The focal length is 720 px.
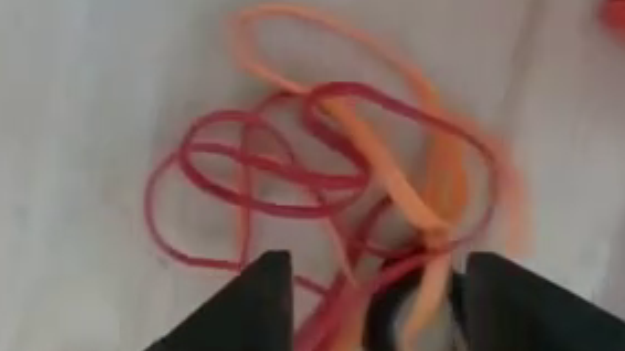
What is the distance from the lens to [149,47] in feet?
0.569

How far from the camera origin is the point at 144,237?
18.6 centimetres

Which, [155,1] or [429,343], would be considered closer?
[155,1]

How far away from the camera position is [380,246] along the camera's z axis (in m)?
0.200

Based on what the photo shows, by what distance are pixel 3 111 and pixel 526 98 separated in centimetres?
13.6

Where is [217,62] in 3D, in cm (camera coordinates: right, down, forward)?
(-2.4, -2.8, 17.8)

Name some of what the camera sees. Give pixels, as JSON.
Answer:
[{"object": "rubber bands", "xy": [323, 177]}]

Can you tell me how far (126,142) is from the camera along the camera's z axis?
178mm

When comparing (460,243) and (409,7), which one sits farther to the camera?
(460,243)

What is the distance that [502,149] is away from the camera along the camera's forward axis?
20.1 centimetres

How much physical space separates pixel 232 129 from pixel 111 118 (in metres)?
0.030

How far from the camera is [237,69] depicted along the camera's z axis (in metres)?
0.179

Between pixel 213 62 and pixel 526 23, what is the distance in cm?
8.5

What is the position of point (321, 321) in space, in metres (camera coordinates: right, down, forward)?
(0.003, 0.041, 0.202)

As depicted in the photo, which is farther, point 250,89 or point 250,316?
point 250,89

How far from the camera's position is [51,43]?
16.8 cm

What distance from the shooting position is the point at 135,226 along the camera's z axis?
185mm

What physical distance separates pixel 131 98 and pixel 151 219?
0.104 feet
